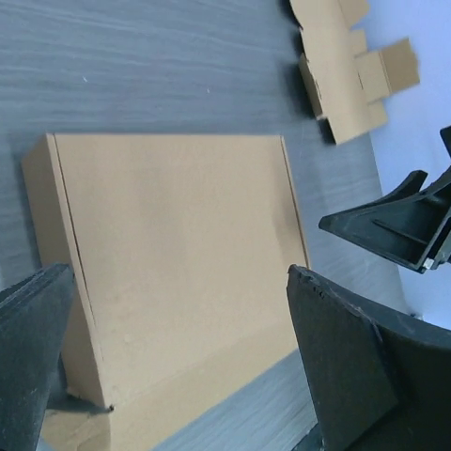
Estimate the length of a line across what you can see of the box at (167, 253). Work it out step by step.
Physical size ≈ 22.4 cm
Endpoints: (159, 136), (181, 427)
Size in pixels = √((181 - 159)² + (427 - 136)²) = 292 px
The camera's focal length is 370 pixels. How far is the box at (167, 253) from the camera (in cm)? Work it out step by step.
Distance = focal length · physical size / size in pixels = 370 · 22.4 / 292 = 28.4 cm
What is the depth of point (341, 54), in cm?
67.3
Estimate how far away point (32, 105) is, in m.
0.289
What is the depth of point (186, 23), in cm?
41.5
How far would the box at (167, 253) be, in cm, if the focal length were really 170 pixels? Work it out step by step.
Distance = focal length · physical size / size in pixels = 170 · 22.4 / 292 = 13.0 cm
